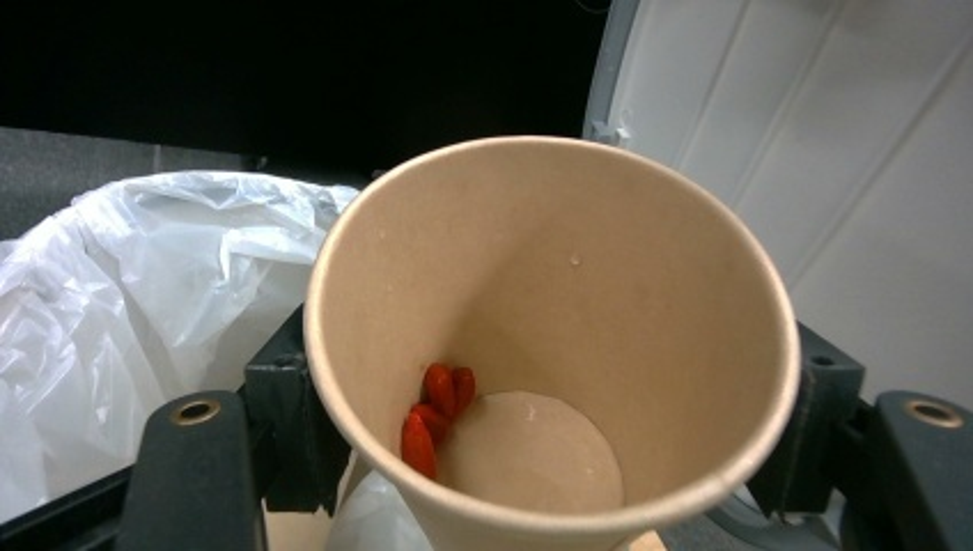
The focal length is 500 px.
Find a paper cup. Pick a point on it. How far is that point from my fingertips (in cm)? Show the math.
Where the fingertips would meet: pixel (524, 304), depth ~ 11.2 cm
Paper cup: pixel (551, 345), depth ~ 14.6 cm
Forward = object depth - fingertip depth = 14.6 - 11.2 = 3.4 cm
Right of the fingertips ~ 1.1 cm
Down from the fingertips ~ 1.4 cm
Total distance = sqrt(forward**2 + right**2 + down**2) = sqrt(3.4**2 + 1.1**2 + 1.4**2) = 3.8 cm
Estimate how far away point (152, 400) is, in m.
0.18
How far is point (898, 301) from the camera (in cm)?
10.8
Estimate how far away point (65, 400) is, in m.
0.15
